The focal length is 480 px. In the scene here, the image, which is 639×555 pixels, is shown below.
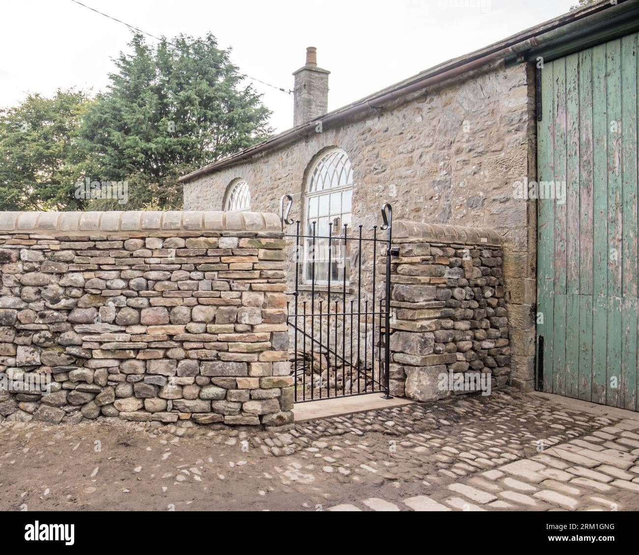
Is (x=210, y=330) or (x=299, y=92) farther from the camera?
(x=299, y=92)

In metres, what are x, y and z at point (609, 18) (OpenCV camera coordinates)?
(2.90, -2.59, 4.78)

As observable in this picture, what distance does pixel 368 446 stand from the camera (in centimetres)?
395

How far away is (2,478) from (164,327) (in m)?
1.48

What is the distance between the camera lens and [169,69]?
2008 cm

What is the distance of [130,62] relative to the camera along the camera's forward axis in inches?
778

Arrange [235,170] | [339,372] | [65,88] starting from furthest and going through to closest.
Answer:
[65,88]
[235,170]
[339,372]

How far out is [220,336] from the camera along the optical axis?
405cm

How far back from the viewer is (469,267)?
5.56 m

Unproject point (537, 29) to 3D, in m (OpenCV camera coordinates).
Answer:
(2.43, -2.76, 5.32)

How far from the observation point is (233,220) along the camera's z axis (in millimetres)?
4102

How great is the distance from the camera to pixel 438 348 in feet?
17.1

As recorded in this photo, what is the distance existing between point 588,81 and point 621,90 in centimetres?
40

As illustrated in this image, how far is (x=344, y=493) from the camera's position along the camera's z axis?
310 centimetres

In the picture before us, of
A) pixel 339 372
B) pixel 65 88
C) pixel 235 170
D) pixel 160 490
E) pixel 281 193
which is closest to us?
pixel 160 490

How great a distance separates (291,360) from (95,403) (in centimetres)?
346

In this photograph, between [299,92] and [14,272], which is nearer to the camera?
[14,272]

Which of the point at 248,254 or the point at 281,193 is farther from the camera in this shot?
the point at 281,193

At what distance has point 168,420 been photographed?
399 centimetres

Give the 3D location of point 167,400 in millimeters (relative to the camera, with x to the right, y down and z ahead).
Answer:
(-1279, 1037, 4031)

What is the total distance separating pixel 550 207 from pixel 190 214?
4.13 m

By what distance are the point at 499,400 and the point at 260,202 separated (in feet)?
22.6
